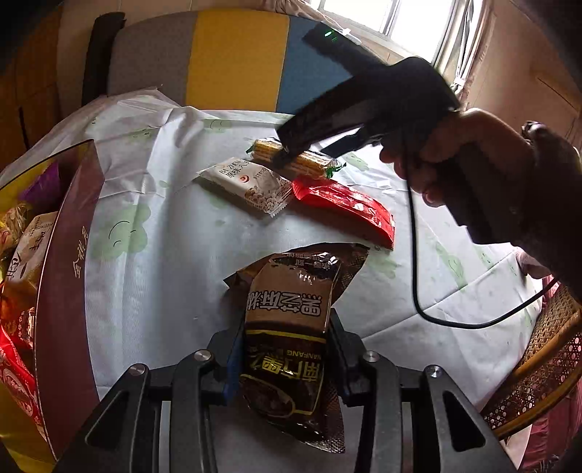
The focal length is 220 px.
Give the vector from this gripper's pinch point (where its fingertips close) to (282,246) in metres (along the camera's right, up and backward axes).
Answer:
(-0.002, 0.040, -0.036)

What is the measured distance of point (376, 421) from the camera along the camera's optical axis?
4.4 cm

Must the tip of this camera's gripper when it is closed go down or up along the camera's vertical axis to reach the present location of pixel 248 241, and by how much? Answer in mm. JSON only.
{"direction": "up", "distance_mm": 44}

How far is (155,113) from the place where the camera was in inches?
11.88

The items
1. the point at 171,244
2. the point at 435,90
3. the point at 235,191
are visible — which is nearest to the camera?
the point at 435,90

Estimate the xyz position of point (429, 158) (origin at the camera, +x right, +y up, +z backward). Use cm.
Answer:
(9.3, 6.2, -11.4)

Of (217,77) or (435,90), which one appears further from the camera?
(217,77)

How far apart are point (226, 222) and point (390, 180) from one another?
26.1cm

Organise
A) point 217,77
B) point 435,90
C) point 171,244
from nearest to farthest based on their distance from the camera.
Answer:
1. point 435,90
2. point 171,244
3. point 217,77

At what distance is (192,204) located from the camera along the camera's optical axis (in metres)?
0.175

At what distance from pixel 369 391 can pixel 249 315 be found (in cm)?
6.1

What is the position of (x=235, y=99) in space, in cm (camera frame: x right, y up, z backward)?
(-20.2, 62.0, -73.0)

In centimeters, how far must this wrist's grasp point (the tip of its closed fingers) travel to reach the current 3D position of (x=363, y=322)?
5.4

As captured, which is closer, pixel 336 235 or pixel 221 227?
pixel 221 227

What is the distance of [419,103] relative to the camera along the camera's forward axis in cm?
8.5

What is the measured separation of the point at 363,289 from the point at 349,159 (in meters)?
0.230

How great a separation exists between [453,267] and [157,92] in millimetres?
905

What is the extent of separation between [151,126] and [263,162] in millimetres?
211

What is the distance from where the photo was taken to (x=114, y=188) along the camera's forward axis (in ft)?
0.545

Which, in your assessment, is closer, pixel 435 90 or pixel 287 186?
pixel 435 90

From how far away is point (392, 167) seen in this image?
344 millimetres

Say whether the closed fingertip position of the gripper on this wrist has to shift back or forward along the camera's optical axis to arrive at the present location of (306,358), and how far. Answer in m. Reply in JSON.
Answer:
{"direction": "back", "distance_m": 0.043}

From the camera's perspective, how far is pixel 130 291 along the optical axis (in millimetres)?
119

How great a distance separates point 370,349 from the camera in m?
0.128

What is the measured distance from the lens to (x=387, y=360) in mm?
70

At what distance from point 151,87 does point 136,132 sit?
60.8 centimetres

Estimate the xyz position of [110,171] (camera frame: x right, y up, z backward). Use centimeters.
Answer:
(-20.0, 9.3, -18.3)
